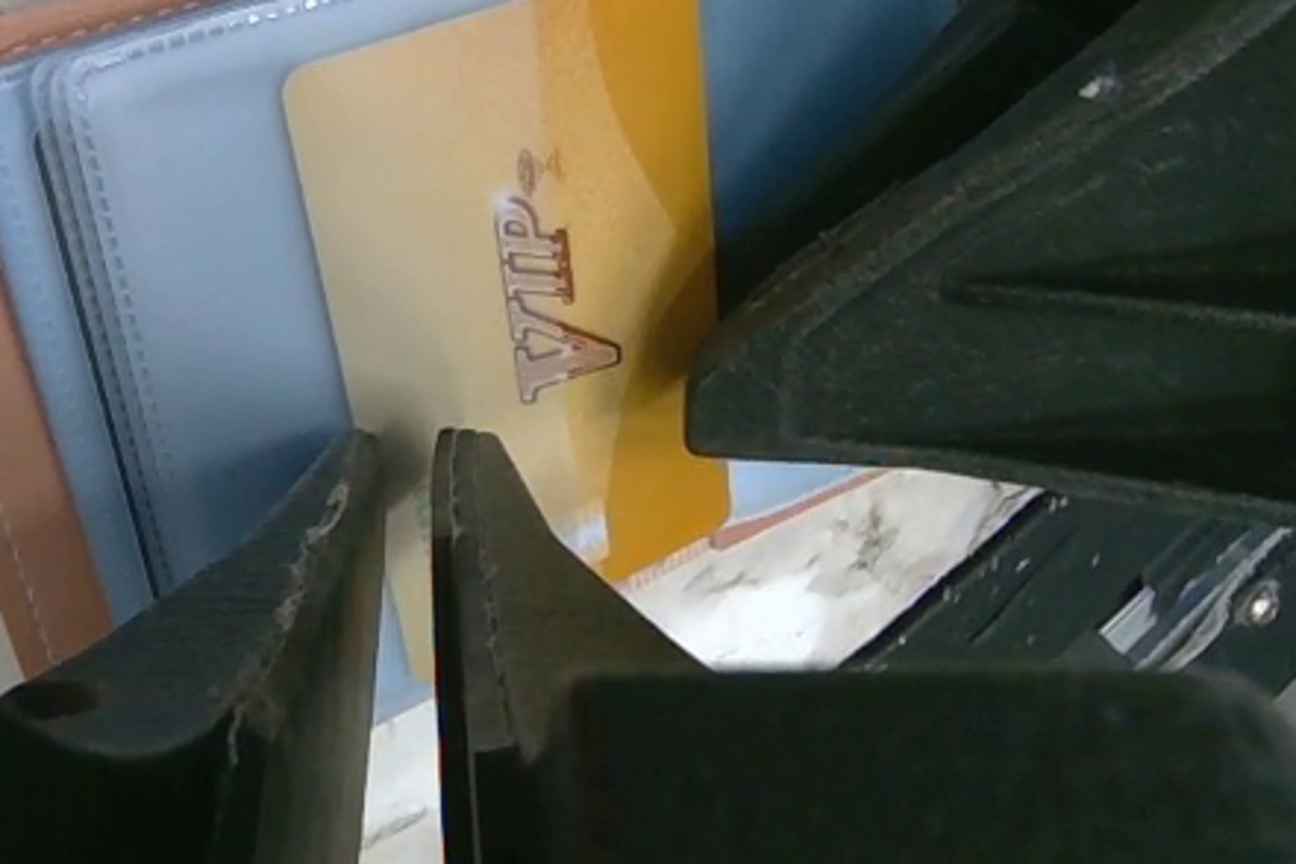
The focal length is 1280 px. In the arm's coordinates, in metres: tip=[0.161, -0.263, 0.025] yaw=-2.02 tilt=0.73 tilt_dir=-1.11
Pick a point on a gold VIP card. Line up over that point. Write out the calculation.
Gold VIP card: pixel (504, 133)
Going straight down, the gripper lands at: (358, 411)
Offset right in the image ≈ 0.016 m
Offset up in the image ≈ 0.036 m
Image right, in the arm's axes = (cos(yaw), sin(yaw)) = (cos(-2.02), sin(-2.02)) = (-0.434, -0.901)
Image up, in the arm's axes = (-sin(yaw), cos(yaw)) = (0.901, -0.434)
Move = offset right × image right + offset up × image up = 0.016 × (-0.434, -0.901) + 0.036 × (0.901, -0.434) = (0.025, -0.030) m
Target = tip + move = (0.161, -0.263) + (0.025, -0.030) = (0.186, -0.293) m
Distance to move = √(0.025² + (-0.030)²) = 0.039 m
Already lined up (within 0.02 m)? 0.039 ≥ 0.02, so no
